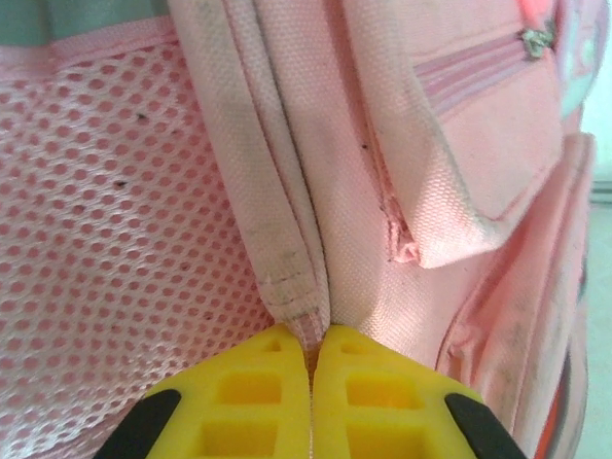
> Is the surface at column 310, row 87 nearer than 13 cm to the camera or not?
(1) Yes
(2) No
(1)
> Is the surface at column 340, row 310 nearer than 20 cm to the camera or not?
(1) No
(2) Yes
(2)
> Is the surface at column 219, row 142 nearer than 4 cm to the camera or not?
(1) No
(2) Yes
(1)
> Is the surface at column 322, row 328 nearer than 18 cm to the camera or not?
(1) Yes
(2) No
(1)
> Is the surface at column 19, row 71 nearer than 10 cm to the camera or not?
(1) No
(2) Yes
(2)
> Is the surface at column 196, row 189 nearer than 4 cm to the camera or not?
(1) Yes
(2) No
(2)
